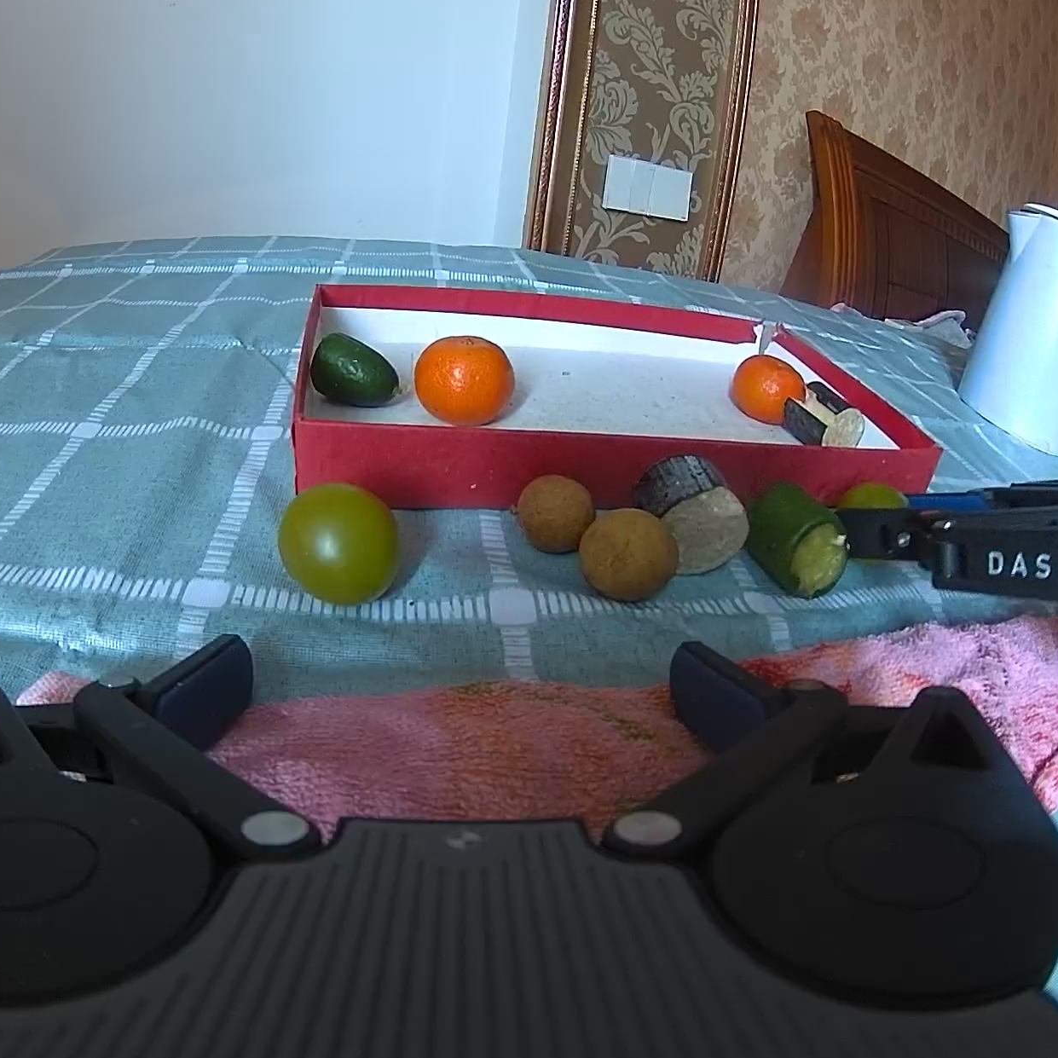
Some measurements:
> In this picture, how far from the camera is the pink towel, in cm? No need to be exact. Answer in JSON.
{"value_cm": 12}
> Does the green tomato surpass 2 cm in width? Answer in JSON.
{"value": true}
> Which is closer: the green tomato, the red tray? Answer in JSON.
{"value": "green tomato"}
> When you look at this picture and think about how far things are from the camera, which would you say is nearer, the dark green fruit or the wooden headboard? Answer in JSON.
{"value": "dark green fruit"}
